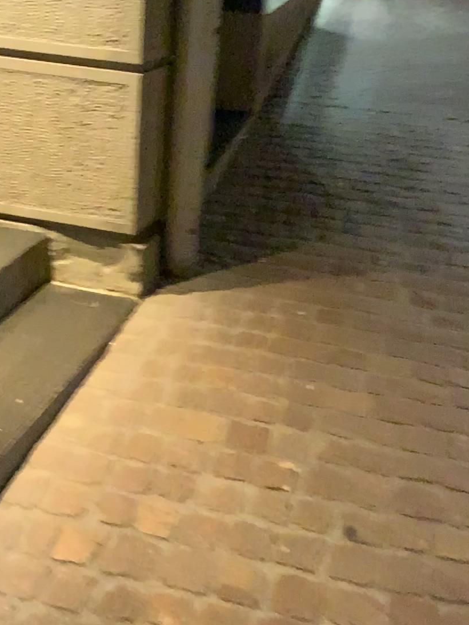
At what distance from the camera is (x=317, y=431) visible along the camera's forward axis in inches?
86.0

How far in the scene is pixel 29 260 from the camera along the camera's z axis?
8.65 feet

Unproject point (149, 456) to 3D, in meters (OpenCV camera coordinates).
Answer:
(-0.19, 0.33, 2.04)

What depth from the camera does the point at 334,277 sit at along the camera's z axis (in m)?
2.90

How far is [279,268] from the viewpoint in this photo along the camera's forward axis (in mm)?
2925

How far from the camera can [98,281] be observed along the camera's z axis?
267 centimetres

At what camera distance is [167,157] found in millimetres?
2749

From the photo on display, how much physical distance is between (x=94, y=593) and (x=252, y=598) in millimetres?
296

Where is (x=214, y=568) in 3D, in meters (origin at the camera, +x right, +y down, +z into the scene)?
(-0.04, 0.50, 1.76)

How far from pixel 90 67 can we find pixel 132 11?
0.63 feet

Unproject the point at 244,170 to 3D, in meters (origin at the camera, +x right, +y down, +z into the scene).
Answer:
(0.04, -0.58, 3.68)

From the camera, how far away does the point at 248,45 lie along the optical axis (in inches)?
175

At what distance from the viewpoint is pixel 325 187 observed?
3.59 m

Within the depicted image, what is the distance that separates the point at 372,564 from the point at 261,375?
2.24ft

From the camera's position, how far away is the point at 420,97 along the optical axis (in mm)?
4843
